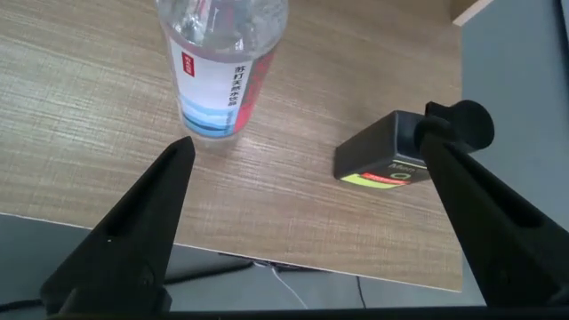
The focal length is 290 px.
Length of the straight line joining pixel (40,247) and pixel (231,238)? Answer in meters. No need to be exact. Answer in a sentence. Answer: The distance from pixel (40,247) to pixel (231,238) is 0.78 m.
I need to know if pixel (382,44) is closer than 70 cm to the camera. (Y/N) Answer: Y
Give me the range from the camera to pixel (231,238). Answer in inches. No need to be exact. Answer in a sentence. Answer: The z-distance from the camera to pixel (231,238) is 10 in.
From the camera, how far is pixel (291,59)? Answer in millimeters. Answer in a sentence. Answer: The range from the camera to pixel (291,59) is 304 mm.
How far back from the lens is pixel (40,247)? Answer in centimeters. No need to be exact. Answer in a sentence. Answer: Pixel (40,247) appears at a camera distance of 74 cm.
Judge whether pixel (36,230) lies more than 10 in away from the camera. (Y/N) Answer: Y
